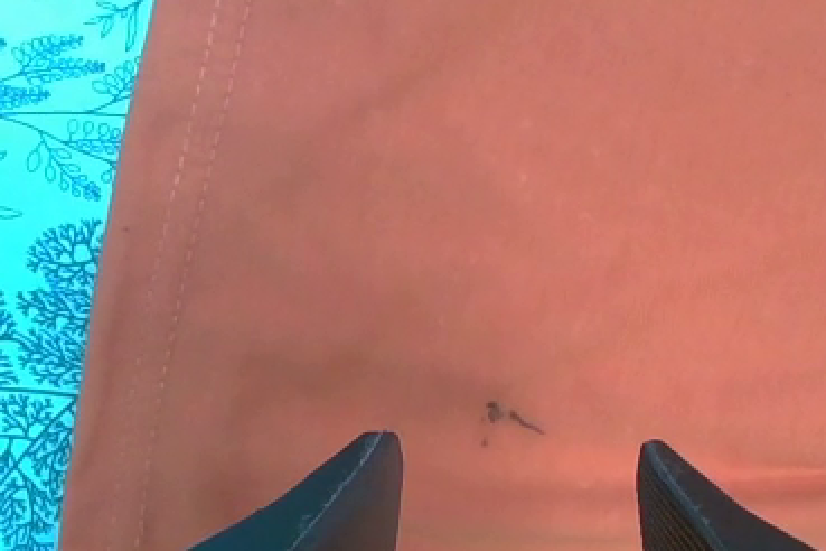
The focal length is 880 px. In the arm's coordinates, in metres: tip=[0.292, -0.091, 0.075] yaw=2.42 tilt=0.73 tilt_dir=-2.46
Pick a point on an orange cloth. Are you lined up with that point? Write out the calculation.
Orange cloth: at (802, 148)
Going straight down, the gripper lands at: (477, 389)
Error right in the image ≈ 0.077 m
Error up in the image ≈ 0.057 m
Image right, in the arm's axes = (cos(yaw), sin(yaw)) = (cos(2.42), sin(2.42)) = (-0.751, 0.661)
Image up, in the arm's axes = (-sin(yaw), cos(yaw)) = (-0.661, -0.751)
Move = error right × image right + error up × image up = 0.077 × (-0.751, 0.661) + 0.057 × (-0.661, -0.751) = (-0.096, 0.008) m
Target = tip + move = (0.292, -0.091) + (-0.096, 0.008) = (0.196, -0.083) m
Distance to move = √((-0.096)² + 0.008²) = 0.096 m
Lined up (within 0.02 m)? 0.096 ≥ 0.02, so no
